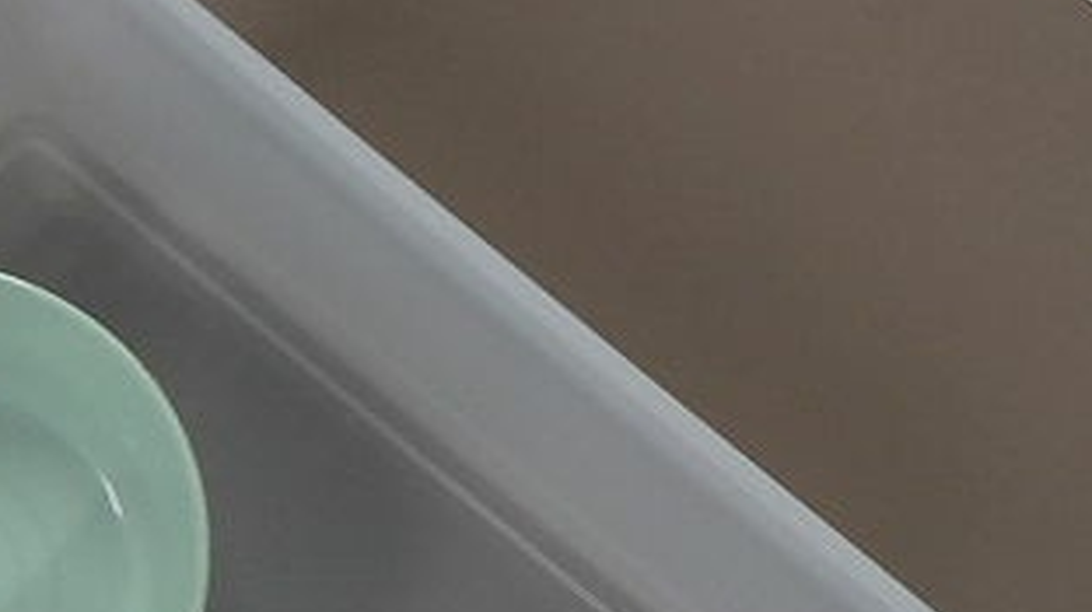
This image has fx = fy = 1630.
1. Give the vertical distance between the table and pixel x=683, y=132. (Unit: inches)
0.0
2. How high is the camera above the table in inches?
14.4
